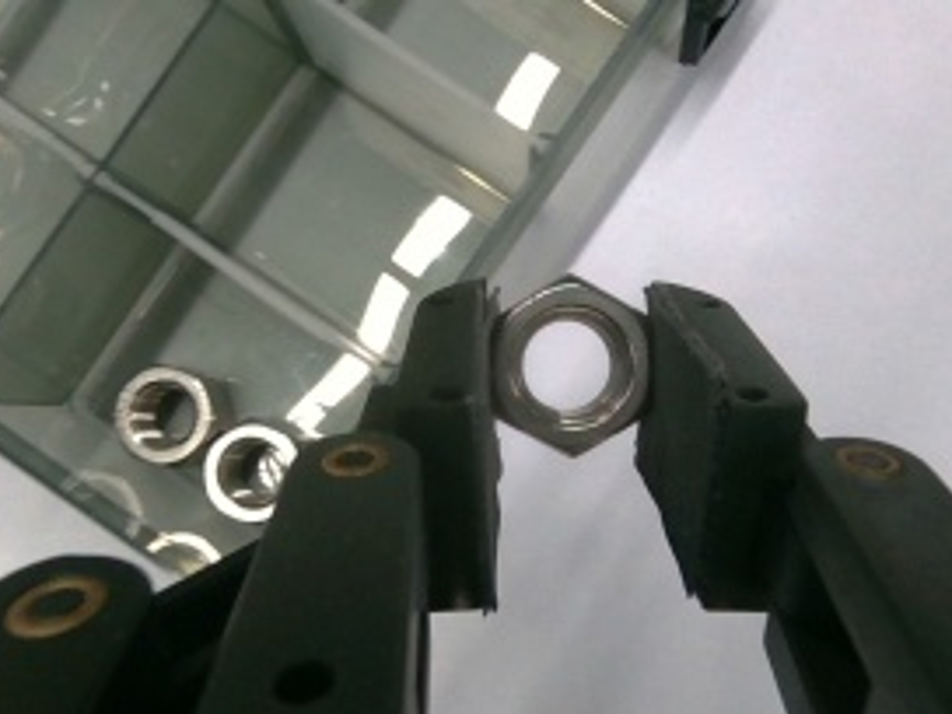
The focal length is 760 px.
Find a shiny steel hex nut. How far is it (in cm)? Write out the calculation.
Position in the image: (250, 460)
Edge pixels: (227, 511), (263, 428)
Apparent size = √((263 − 227)² + (511 − 428)²) = 90 px
True size ≈ 1.9 cm
Depth = focal length × true size ÷ apparent size = 760 × 1.9 ÷ 90 = 16.0 cm
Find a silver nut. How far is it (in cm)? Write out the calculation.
Position in the image: (568, 302)
Edge pixels: (570, 278), (570, 453)
Apparent size = 453 − 278 = 175 px
True size ≈ 2.4 cm
Depth = focal length × true size ÷ apparent size = 760 × 2.4 ÷ 175 = 10.4 cm
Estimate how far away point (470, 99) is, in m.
0.133
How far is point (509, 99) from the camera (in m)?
0.173
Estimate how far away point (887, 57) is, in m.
0.174
